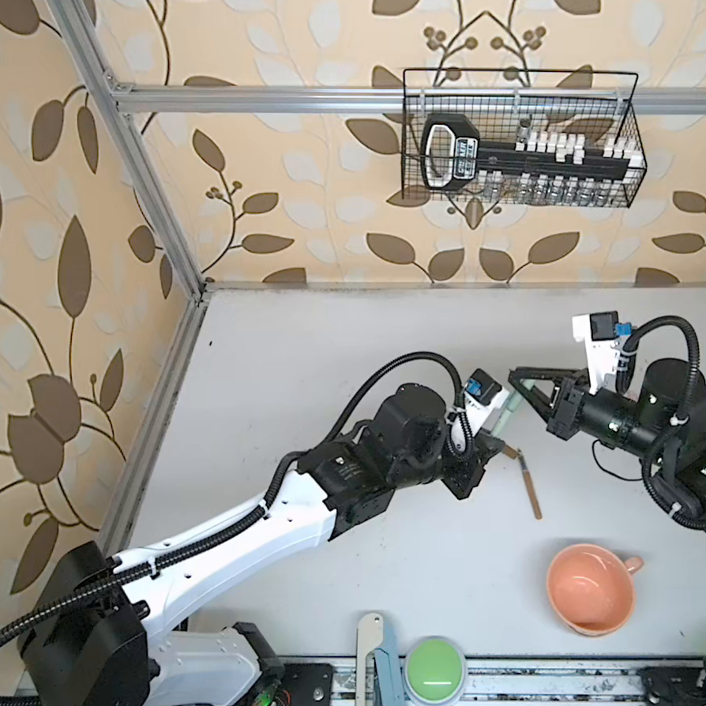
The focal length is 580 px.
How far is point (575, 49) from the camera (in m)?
0.881
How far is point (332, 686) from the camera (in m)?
0.765
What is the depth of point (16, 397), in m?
0.760
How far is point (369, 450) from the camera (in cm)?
60.0
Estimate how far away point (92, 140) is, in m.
0.930
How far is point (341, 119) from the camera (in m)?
0.975
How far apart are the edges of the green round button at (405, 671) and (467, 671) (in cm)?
8.1
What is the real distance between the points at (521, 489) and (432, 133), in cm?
56.2
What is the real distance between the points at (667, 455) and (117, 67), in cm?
97.4
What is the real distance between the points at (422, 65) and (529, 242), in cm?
41.3
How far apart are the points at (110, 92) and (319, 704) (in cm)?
94.8
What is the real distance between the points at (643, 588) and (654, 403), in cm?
39.4
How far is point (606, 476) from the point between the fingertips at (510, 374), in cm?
16.4
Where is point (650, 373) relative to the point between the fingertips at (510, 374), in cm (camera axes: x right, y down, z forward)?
12.2, -0.8, -14.1
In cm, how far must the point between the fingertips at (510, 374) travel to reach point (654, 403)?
20.0
